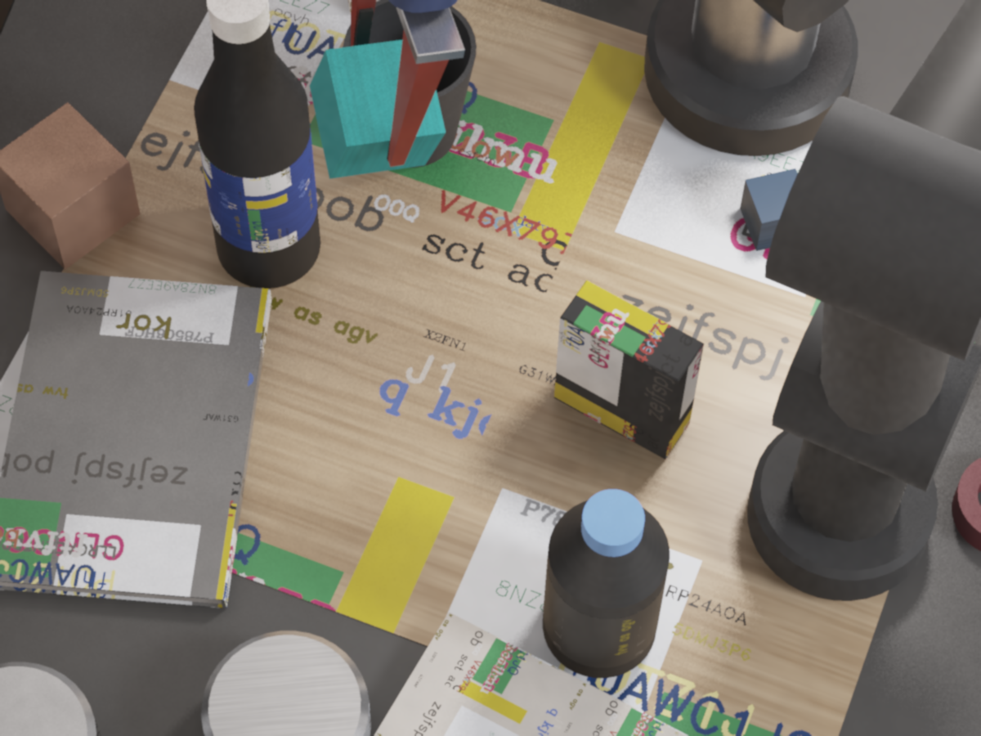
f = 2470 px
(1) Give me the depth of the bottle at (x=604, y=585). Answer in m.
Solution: 1.21
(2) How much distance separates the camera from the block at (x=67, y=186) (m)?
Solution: 1.37
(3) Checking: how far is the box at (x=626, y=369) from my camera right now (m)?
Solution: 1.30
